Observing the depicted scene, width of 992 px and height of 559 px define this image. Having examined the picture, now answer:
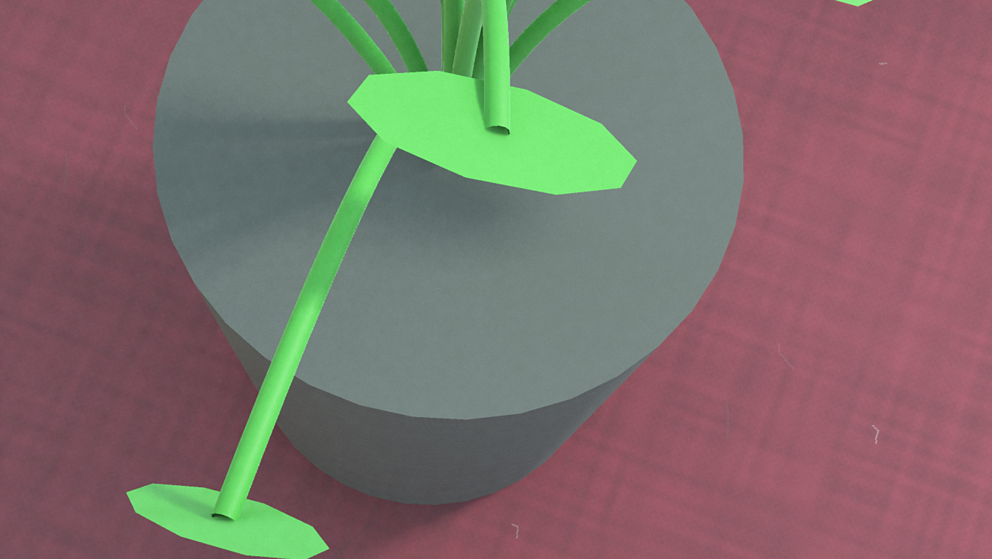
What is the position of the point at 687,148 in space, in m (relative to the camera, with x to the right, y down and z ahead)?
(0.041, -0.028, 0.526)

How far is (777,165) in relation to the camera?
0.654 m

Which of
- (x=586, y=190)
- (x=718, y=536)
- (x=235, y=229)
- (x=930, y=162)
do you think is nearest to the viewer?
(x=586, y=190)

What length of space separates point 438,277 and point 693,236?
55 millimetres

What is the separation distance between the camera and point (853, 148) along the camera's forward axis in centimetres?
65.8

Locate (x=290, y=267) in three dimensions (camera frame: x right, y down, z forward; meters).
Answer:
(-0.043, -0.003, 0.508)

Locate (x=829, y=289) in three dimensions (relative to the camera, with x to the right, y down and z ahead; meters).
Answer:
(0.087, 0.003, 0.641)

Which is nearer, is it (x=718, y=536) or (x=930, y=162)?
(x=718, y=536)

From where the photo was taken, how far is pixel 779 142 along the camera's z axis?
0.657 meters

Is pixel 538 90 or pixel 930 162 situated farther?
pixel 930 162

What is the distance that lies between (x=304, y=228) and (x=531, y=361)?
55mm

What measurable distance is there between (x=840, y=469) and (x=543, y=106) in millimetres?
269

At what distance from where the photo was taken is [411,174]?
1.702 feet

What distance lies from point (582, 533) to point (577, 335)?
0.115 meters

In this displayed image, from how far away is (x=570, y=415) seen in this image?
1.738 feet

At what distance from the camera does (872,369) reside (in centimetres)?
63.3

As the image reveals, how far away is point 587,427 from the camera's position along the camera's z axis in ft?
2.036

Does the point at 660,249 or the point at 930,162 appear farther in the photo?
the point at 930,162

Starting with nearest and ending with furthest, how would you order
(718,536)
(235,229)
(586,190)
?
(586,190)
(235,229)
(718,536)

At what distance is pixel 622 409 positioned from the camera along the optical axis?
2.045 ft

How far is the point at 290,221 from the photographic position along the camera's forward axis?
513mm

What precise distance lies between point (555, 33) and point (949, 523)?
0.572 ft
